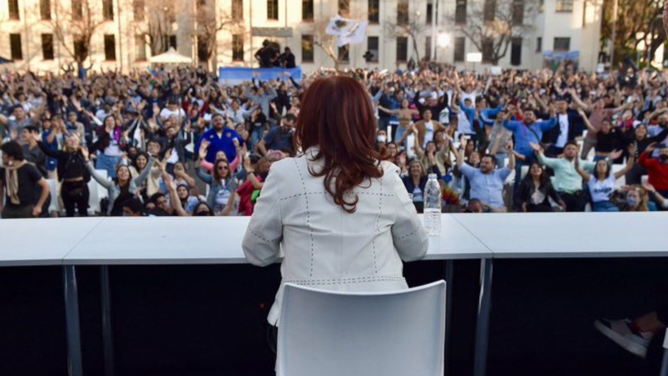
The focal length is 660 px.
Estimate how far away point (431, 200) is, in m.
3.000
